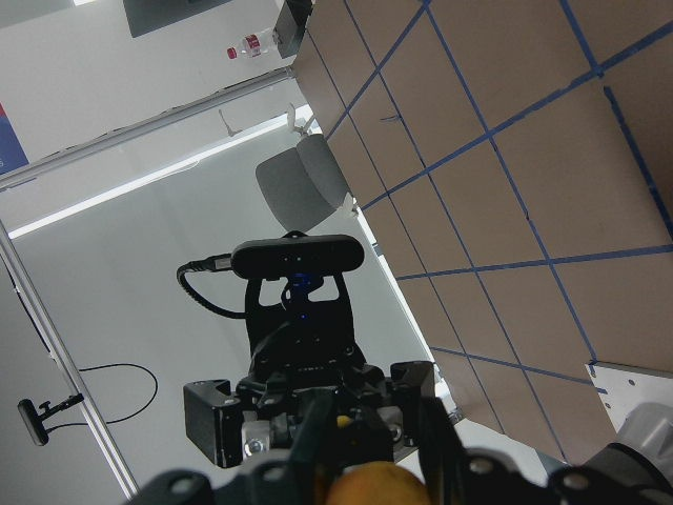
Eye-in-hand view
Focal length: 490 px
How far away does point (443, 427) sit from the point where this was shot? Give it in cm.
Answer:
Roughly 13.6 centimeters from the viewpoint.
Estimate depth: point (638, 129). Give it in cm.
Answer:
Roughly 57.8 centimeters from the viewpoint.
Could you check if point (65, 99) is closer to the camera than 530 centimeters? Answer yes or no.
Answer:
yes
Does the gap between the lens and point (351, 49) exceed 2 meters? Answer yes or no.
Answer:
no
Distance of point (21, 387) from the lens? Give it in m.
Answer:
Looks like 2.266 meters.
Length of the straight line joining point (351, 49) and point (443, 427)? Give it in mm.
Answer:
Roughly 1100 millimeters.
